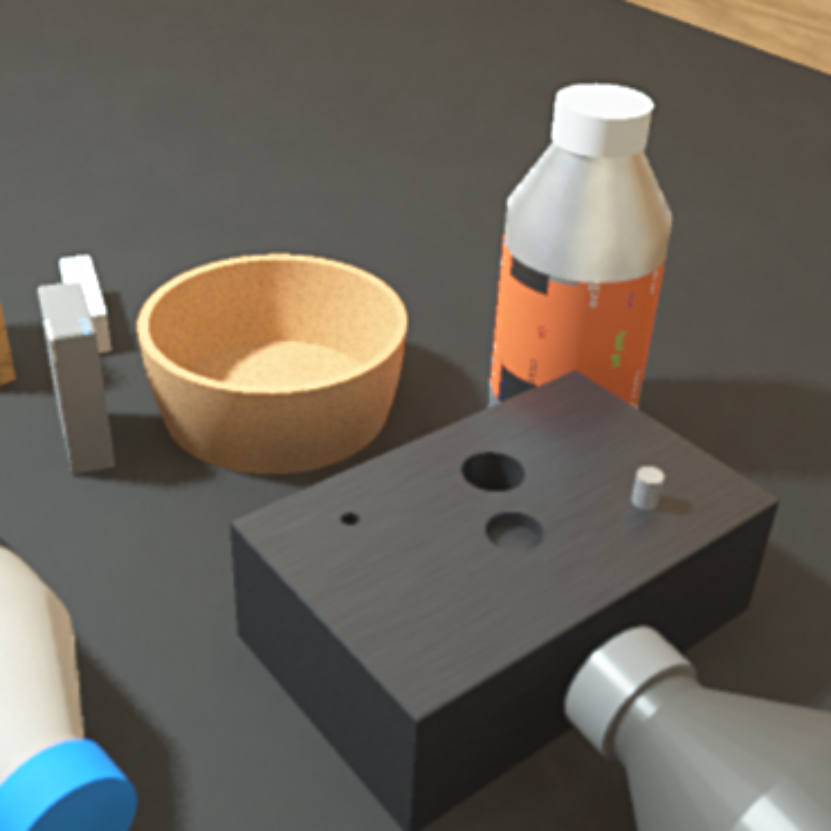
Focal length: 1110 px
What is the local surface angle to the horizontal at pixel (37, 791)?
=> Around 16 degrees.
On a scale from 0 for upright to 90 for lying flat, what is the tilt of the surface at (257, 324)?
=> Around 12 degrees.
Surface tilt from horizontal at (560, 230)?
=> Around 61 degrees.
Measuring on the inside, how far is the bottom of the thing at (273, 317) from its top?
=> Around 35 millimeters.
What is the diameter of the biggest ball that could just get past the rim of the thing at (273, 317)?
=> Around 90 millimeters.
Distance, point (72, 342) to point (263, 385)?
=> Around 90 millimeters.
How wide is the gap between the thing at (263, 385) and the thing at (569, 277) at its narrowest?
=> Around 32 millimeters.
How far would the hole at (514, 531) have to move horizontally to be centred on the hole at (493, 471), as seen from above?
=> Around 26 millimeters.
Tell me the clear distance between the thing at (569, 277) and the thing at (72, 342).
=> Around 137 millimeters.
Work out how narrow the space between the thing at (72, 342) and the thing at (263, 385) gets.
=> Around 16 millimeters.
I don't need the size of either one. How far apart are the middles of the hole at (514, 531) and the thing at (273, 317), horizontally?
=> Around 142 millimeters.
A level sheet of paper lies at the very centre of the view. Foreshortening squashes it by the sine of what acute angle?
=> Around 36 degrees.
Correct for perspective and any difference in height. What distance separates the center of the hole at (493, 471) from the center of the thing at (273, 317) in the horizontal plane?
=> Around 118 millimeters.
